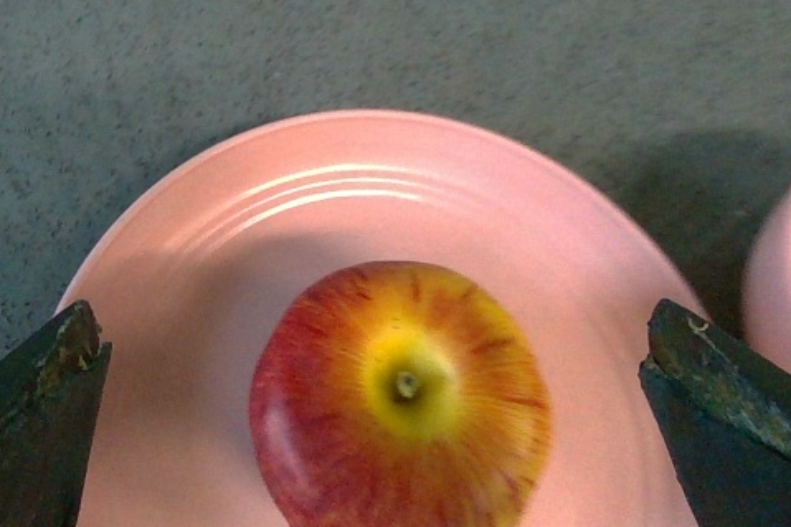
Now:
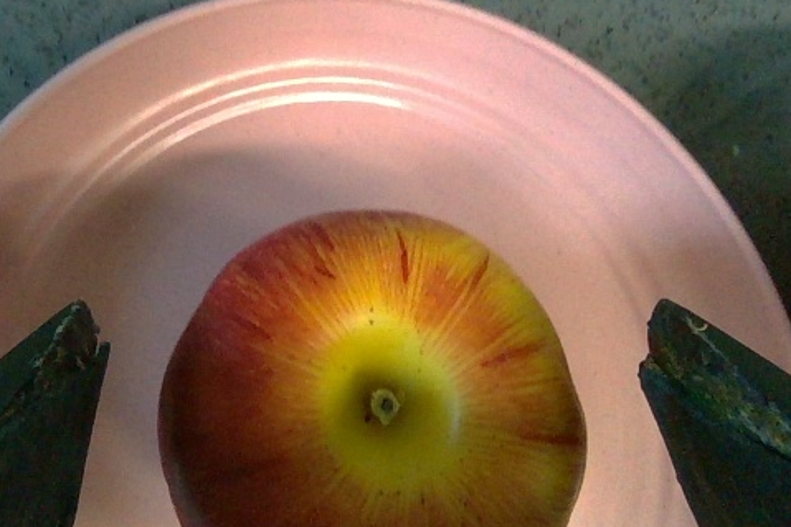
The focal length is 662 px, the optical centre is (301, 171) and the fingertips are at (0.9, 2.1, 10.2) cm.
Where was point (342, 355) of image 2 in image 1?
[377, 348]
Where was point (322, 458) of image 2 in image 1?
[366, 414]
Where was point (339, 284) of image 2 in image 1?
[373, 303]
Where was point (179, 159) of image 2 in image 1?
[248, 239]
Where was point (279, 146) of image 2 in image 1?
[324, 230]
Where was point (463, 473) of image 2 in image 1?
[462, 424]
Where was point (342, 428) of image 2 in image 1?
[379, 396]
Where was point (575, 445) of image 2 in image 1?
[539, 408]
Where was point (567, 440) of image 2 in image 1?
[533, 403]
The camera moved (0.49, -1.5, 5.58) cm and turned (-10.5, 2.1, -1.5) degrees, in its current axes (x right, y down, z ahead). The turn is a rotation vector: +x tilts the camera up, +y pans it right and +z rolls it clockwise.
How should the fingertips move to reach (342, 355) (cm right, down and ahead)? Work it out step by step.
In image 1: (377, 348)
Lens distortion: small
Corrected for the turn = (377, 348) rotated by (10.5, -2.1, 1.5) degrees = (348, 224)
Disparity in y = 224 - 355 = -131 px
Pixels from centre = 224 - 171 = 53 px
Depth = (focal length * move down - pixels from centre * move ahead) / disparity = (662 * (-1.5) - 53 * 5.58) / (-131) = (-993 - 295.74) / (-131) = -1288.74 / (-131) = 9.8 cm
Right of the camera = (x - centre x) * depth / focal length = (342 - 301) * 9.8 / 662 = 0.6 cm
Down from the camera = (y - centre y) * depth / focal length = (355 - 171) * 9.8 / 662 = 2.7 cm
From the fingertips = (right, down, depth) - fingertips = (0.6, 2.7, 9.8) - (0.9, 2.1, 10.2) = (-0.3, 0.6, -0.4) cm
Between the fingers? yes
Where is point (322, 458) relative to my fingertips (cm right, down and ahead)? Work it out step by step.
In image 1: (366, 414)
Lens distortion: small
Corrected for the turn = (366, 414) rotated by (10.5, -2.1, 1.5) degrees = (334, 284)
Disparity in y = 284 - 458 = -174 px
Pixels from centre = 284 - 171 = 113 px
Depth = (focal length * move down - pixels from centre * move ahead) / disparity = (662 * (-1.5) - 113 * 5.58) / (-174) = (-993 - 630.54) / (-174) = -1623.54 / (-174) = 9.3 cm
Right of the camera = (x - centre x) * depth / focal length = (322 - 301) * 9.3 / 662 = 0.3 cm
Down from the camera = (y - centre y) * depth / focal length = (458 - 171) * 9.3 / 662 = 4.0 cm
From the fingertips = (right, down, depth) - fingertips = (0.3, 4.0, 9.3) - (0.9, 2.1, 10.2) = (-0.6, 1.9, -0.9) cm
Between the fingers? maybe
